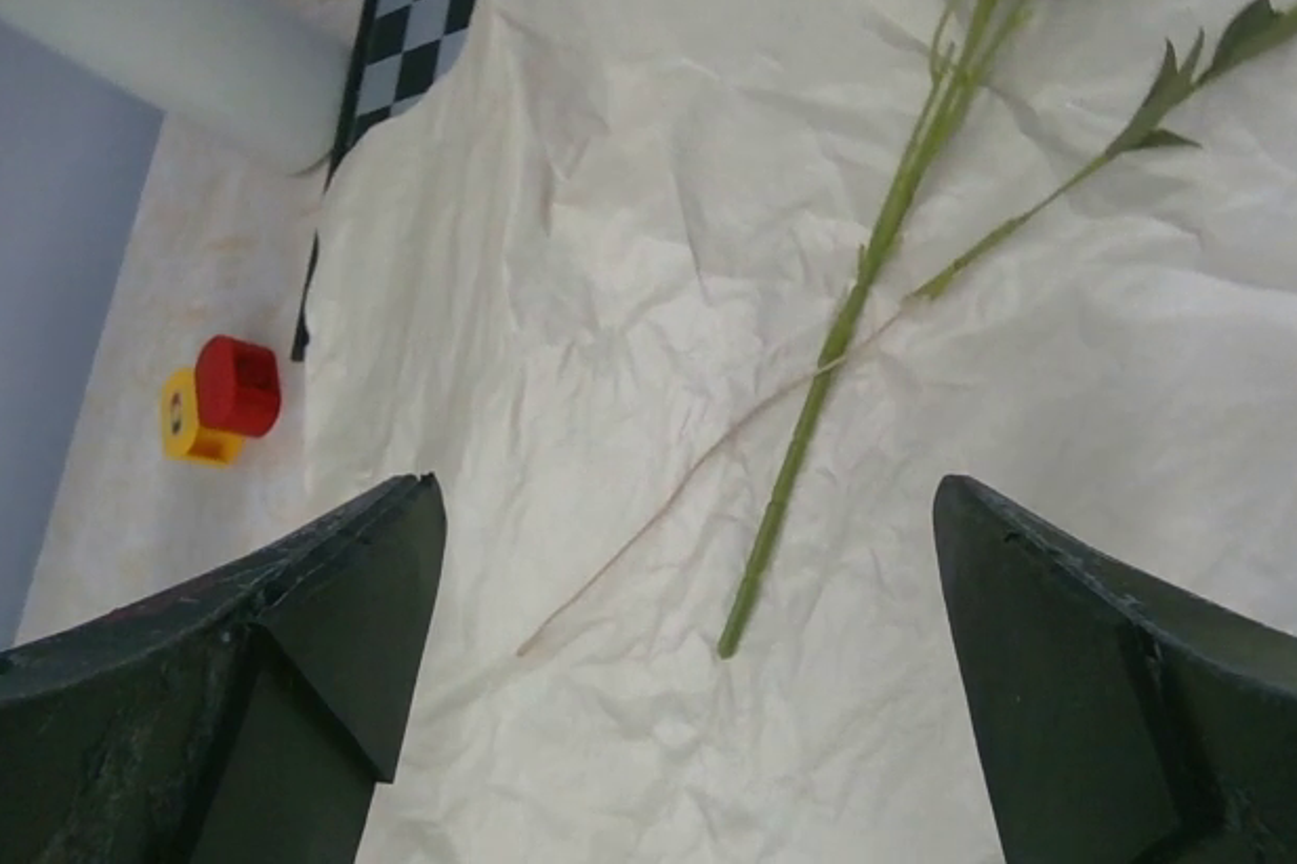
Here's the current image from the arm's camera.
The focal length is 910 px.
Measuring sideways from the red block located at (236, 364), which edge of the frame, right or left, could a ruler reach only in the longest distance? right
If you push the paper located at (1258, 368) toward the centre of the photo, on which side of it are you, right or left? right
